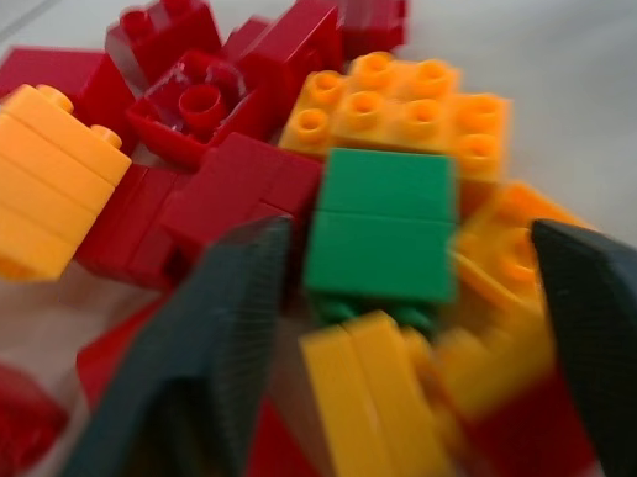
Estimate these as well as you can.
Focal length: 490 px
At full length, the green block at pixel (367,181) measures close to 3.3 centimetres.
Measured from the camera, the green block at pixel (367,181) is 12.3 centimetres away.
